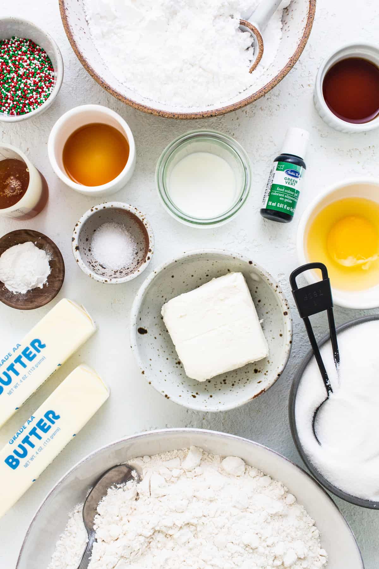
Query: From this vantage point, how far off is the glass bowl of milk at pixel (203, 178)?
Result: Around 20.2 in.
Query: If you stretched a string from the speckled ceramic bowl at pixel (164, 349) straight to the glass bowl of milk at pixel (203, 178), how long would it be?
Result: My estimate is 5.7 in.
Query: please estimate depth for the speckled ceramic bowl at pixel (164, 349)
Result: Somewhere near 19.6 in.
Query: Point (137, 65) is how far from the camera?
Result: 18.5 in from the camera.
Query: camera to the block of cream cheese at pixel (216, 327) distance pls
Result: The camera is 18.5 in from the block of cream cheese at pixel (216, 327).
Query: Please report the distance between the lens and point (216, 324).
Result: 18.5 in, roughly.
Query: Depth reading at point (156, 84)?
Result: Its depth is about 18.5 in.
